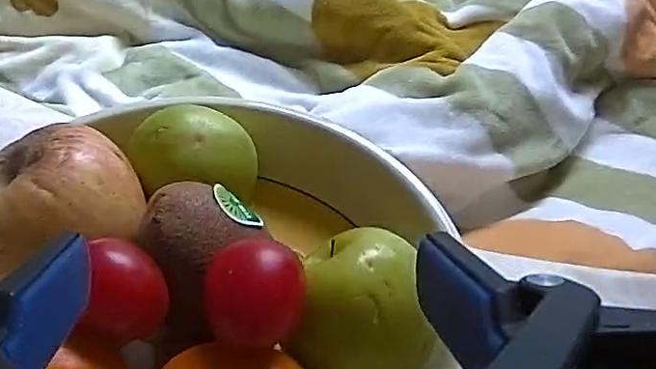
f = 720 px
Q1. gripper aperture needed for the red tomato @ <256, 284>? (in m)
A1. Just about 0.027 m.

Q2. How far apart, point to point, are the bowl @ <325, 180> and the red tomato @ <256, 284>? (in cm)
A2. The distance is about 10.0 cm.

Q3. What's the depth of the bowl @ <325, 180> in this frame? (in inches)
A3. 11.1 in or so.

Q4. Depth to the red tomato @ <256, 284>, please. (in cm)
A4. Looks like 18.6 cm.

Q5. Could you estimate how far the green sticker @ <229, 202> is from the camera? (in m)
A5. 0.224 m.

